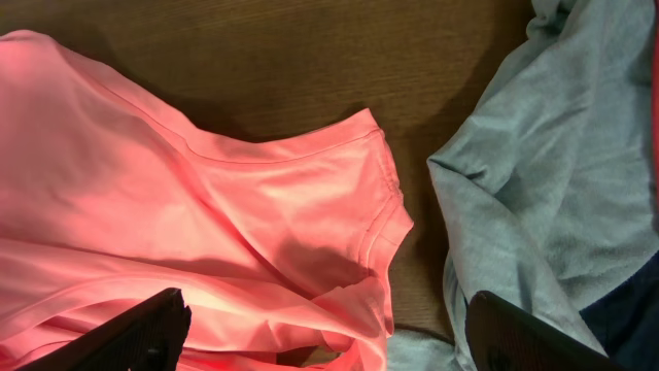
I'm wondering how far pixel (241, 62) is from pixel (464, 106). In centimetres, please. about 16.5 cm
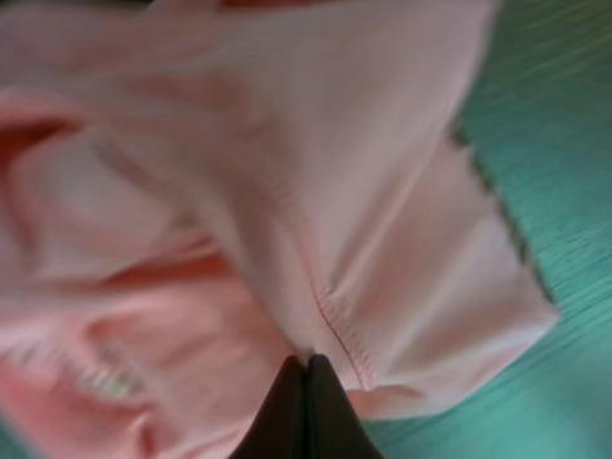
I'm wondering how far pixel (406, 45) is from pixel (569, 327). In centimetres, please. about 21.0 cm
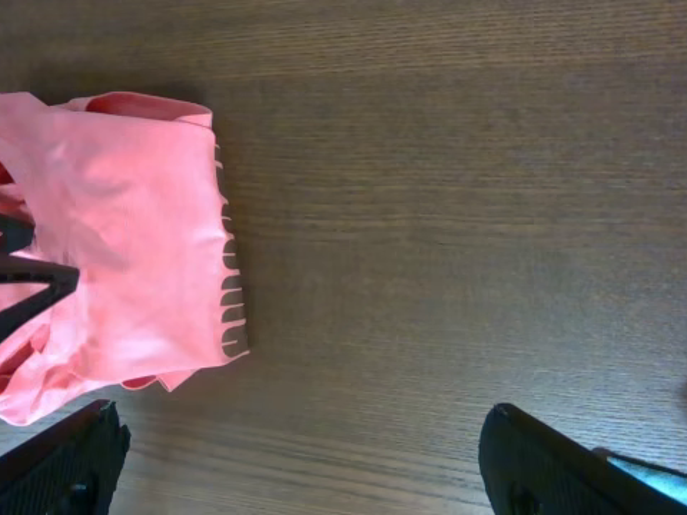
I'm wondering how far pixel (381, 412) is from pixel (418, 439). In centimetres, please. about 2.9 cm
